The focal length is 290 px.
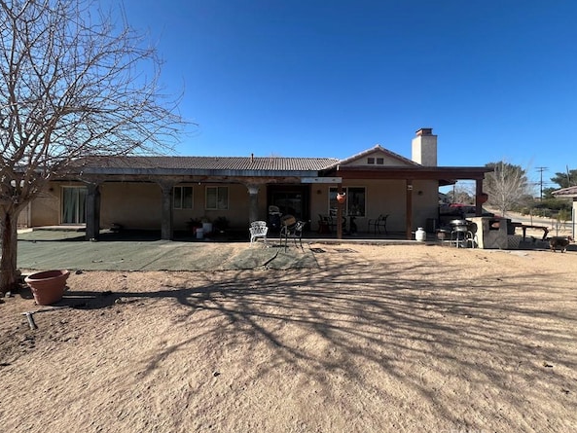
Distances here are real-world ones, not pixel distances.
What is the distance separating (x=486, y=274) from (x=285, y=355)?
16.8 ft

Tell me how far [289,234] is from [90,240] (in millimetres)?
6876

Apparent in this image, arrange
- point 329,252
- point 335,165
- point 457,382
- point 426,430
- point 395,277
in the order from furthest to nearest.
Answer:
point 335,165, point 329,252, point 395,277, point 457,382, point 426,430

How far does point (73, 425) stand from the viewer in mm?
1978

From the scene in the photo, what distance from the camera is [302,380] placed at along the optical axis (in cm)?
248

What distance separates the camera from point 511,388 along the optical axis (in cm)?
238

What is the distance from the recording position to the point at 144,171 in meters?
9.77

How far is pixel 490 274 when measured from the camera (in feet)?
19.8

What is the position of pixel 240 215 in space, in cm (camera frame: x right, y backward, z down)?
(-214, -1317, -6)

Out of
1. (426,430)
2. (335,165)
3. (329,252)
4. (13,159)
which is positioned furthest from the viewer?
(335,165)

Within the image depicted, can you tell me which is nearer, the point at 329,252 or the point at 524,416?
the point at 524,416

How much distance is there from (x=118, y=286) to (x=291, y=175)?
6216 mm

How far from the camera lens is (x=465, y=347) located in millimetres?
3015

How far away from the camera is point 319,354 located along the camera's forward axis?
2882 mm

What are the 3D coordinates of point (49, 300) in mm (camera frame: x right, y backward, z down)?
(-3469, -4242, 1208)

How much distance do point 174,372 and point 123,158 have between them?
13.7 ft

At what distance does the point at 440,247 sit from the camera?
9.27 m

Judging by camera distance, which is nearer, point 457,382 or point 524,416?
point 524,416

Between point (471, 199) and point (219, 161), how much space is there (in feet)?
116

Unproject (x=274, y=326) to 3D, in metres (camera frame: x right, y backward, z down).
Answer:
(-0.16, -3.51, 1.30)

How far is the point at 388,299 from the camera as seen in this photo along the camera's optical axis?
4.50 metres

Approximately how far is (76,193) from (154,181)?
611 cm

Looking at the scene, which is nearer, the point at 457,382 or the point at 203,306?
the point at 457,382
